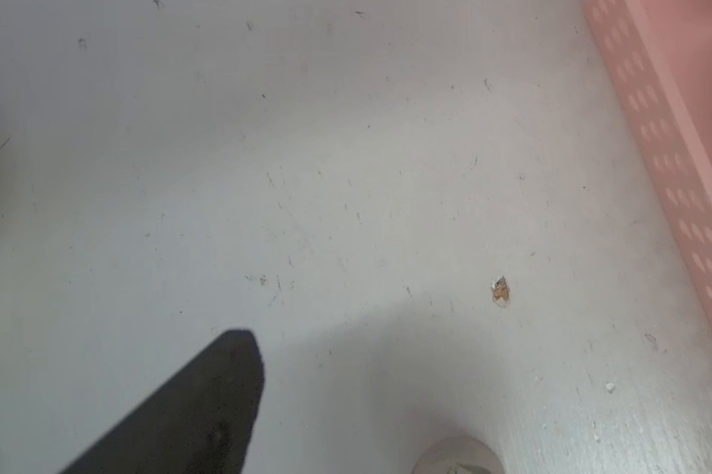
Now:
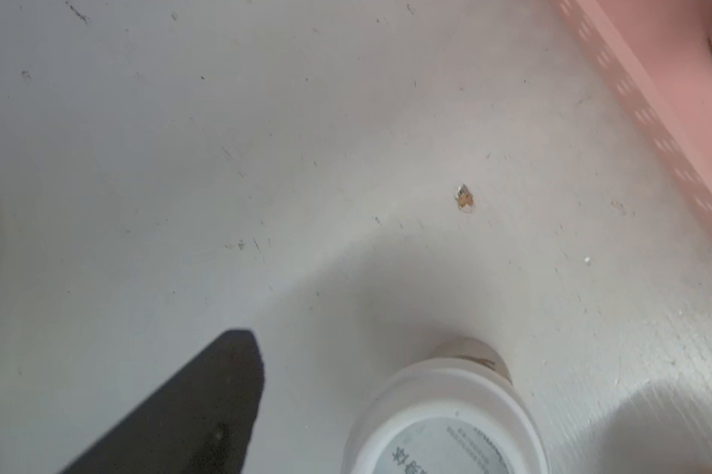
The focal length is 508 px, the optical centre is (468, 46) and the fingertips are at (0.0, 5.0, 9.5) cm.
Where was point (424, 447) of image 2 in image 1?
out of view
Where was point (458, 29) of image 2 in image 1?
[531, 117]
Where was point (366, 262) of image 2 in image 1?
[387, 331]
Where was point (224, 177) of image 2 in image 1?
[261, 204]
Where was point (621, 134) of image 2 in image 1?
[668, 266]
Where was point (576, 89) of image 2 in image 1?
[633, 209]
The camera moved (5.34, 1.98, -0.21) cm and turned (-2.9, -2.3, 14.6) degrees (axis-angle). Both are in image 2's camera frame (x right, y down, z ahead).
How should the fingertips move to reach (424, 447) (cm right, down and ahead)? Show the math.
In image 1: out of view, so can't triangulate
Depth by eye ≈ 17.1 cm
Right of the camera ≈ -1.6 cm
Down from the camera ≈ 12.7 cm
Offset = (right, down, depth) − fingertips = (-1.6, 12.7, 17.1) − (0.0, 5.0, 9.5) = (-1.6, 7.7, 7.6) cm
Between the fingers? no
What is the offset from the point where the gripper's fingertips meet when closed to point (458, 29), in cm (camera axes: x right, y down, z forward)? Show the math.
In image 1: (531, 117)
Lens distortion: small
Without the rotation = (531, 117) rotated by (2.9, 2.3, -14.6) degrees = (564, 71)
Parallax in x = 564 − 458 = 106 px
Pixels from centre = 564 − 468 = 96 px
Depth = (focal length × move right − pixels from centre × move ahead) ÷ parallax = (508 × 5.34 − 96 × (-0.21)) ÷ 106 = (2712.72 − (-20.16)) ÷ 106 = 2732.88 ÷ 106 = 25.8 cm
Right of the camera = (x − centre x) × depth ÷ focal length = (458 − 468) × 25.8 ÷ 508 = -0.5 cm
Down from the camera = (y − centre y) × depth ÷ focal length = (29 − 46) × 25.8 ÷ 508 = -0.9 cm
Offset = (right, down, depth) − fingertips = (-0.5, -0.9, 25.8) − (0.0, 5.0, 9.5) = (-0.5, -5.9, 16.3) cm
Between the fingers? no
